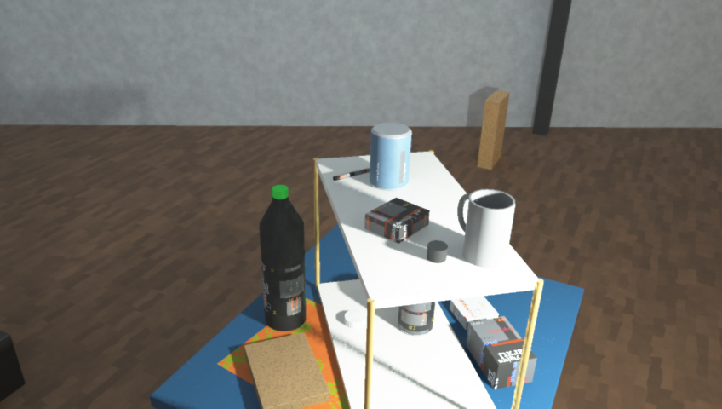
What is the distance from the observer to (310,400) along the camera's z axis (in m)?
1.072

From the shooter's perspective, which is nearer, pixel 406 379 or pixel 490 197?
pixel 490 197

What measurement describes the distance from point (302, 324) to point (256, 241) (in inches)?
66.41

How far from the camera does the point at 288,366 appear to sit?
1136 mm

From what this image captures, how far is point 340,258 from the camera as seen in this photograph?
1515 mm

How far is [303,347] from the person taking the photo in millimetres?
1185

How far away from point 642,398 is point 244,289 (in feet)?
5.161

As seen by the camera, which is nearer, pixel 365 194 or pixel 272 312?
pixel 365 194

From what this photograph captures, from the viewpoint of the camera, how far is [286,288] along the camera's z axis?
1211 millimetres

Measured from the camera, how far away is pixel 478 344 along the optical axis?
1.173m

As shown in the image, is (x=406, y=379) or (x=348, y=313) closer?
(x=406, y=379)

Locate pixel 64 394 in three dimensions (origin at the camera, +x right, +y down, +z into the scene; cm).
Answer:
(-99.4, 63.5, 202.3)

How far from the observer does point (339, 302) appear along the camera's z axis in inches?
52.42

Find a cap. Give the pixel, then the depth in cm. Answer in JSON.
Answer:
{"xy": [437, 251], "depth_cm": 89.7}

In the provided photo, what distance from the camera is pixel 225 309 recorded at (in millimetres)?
2445

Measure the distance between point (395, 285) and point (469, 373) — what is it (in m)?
0.388

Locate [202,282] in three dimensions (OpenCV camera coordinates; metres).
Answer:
(-0.687, 0.337, 2.610)

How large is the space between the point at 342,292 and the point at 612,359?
53.58 inches

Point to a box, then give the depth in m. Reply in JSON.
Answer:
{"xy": [472, 309], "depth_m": 1.298}
